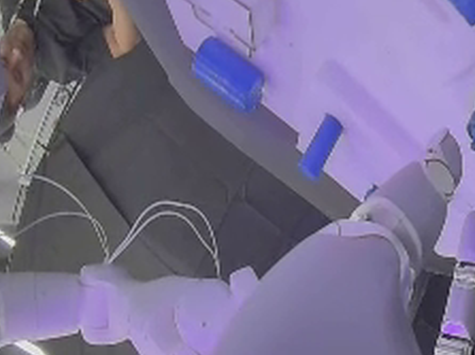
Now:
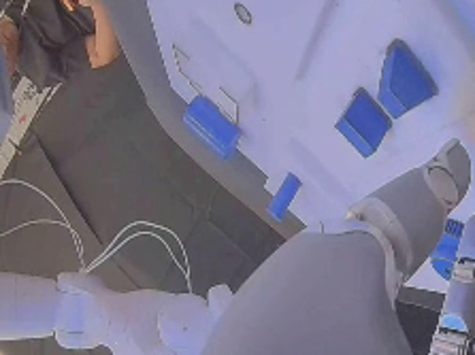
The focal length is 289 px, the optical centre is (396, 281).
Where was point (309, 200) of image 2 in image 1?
[354, 149]
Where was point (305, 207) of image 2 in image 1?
[348, 160]
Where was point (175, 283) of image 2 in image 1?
[211, 266]
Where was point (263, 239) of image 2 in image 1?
[301, 216]
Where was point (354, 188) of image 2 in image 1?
[420, 121]
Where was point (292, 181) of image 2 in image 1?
[331, 126]
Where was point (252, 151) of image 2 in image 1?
[279, 103]
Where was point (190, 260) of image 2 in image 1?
[219, 240]
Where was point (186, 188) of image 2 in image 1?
[218, 168]
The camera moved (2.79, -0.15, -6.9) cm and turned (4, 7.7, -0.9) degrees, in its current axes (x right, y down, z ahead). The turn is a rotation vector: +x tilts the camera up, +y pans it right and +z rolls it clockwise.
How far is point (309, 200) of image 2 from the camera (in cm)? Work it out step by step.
Match in image 1: (354, 149)
Lens distortion: too large to triangulate
Depth by eye ≈ 29.6 cm
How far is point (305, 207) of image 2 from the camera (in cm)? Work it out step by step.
Match in image 1: (348, 160)
Lens distortion: too large to triangulate
Depth by eye ≈ 31.8 cm
